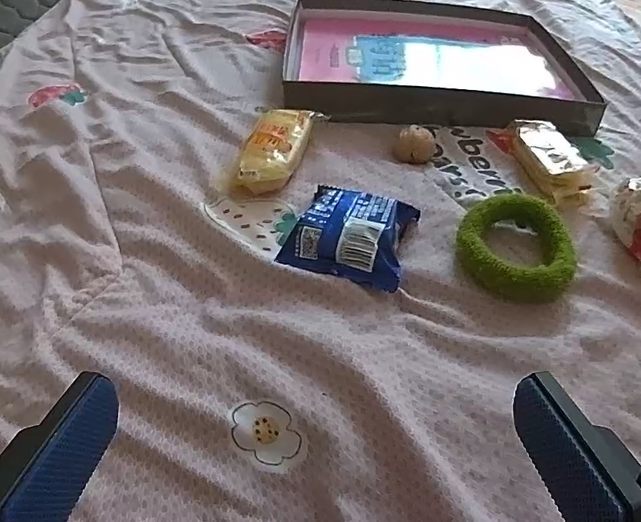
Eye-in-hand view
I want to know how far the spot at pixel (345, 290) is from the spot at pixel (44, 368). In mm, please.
I get 169 mm.
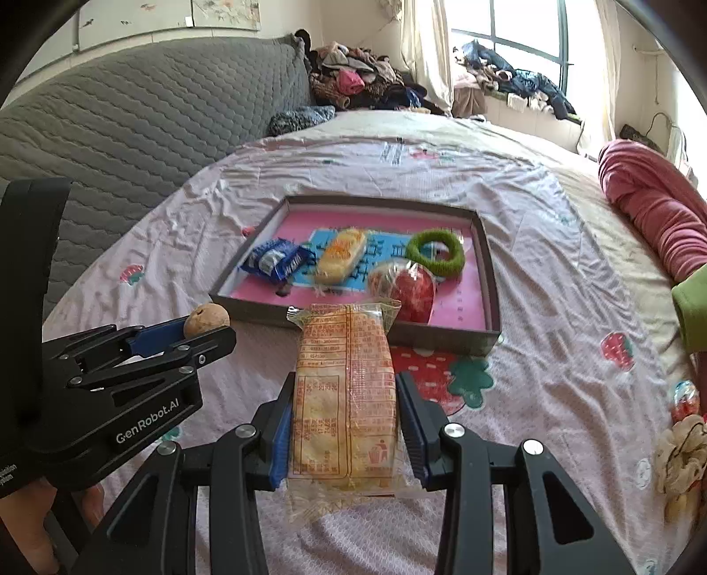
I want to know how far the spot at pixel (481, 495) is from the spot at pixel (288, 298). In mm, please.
I get 278 mm.
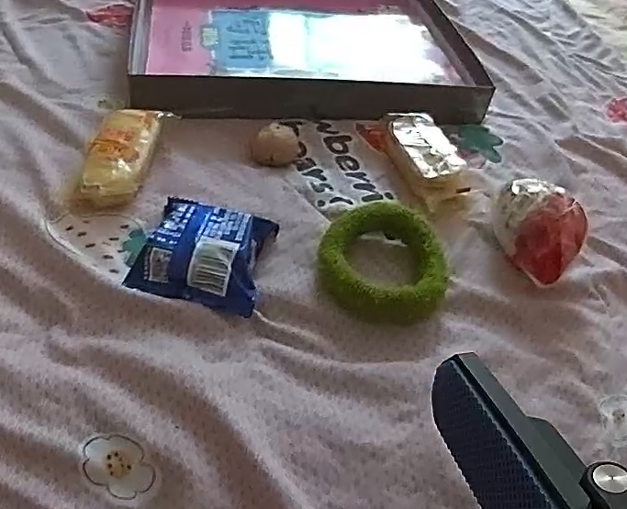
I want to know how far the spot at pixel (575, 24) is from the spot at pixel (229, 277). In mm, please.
I get 629 mm.
